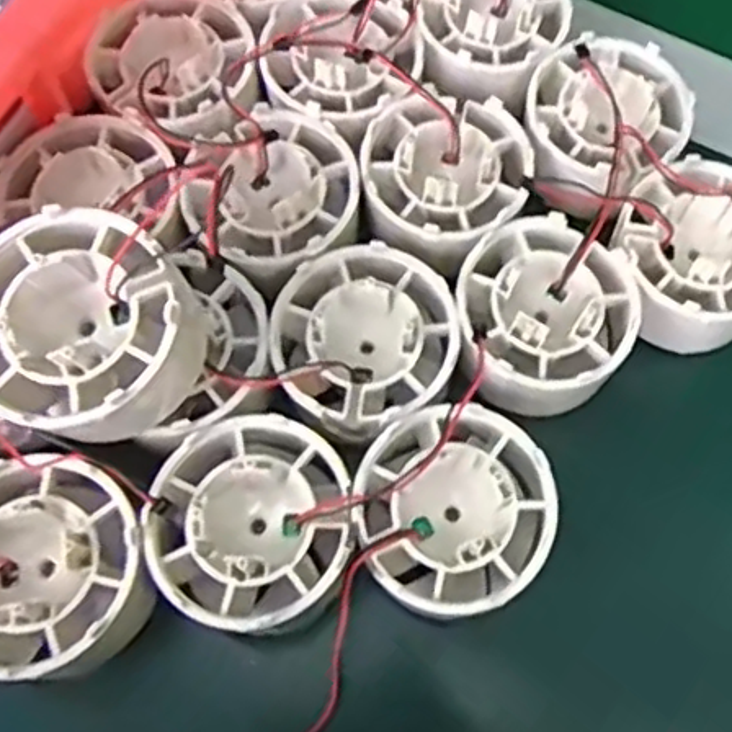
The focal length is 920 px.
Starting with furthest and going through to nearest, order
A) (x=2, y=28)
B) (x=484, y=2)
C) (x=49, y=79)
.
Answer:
(x=484, y=2) → (x=49, y=79) → (x=2, y=28)

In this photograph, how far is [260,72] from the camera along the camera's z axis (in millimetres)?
287

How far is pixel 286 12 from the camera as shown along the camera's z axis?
0.971 feet

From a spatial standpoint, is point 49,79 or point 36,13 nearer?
point 36,13

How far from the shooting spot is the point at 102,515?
9.70 inches

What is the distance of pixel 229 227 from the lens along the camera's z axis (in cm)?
27.3

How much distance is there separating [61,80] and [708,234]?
0.20 meters

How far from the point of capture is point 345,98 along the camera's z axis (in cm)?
28.4

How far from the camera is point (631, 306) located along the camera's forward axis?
0.26 meters

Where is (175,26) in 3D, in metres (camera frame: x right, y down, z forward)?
(-0.062, -0.112, 0.299)

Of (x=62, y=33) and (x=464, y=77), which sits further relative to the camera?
(x=464, y=77)

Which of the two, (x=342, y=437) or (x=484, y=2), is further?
(x=484, y=2)

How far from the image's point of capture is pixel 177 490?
0.811ft

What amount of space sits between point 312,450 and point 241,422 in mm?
20

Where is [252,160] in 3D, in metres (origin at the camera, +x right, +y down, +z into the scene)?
(-0.035, -0.063, 0.283)

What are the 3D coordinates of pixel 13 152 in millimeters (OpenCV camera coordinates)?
(-104, -64, 280)

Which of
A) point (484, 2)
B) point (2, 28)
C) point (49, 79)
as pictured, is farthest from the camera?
point (484, 2)

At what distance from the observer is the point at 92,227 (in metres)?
0.23

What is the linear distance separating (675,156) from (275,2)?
139 mm

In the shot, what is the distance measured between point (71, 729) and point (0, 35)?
191 mm

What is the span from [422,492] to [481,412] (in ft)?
0.09

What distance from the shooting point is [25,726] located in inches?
10.88

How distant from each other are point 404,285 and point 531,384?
0.156 feet
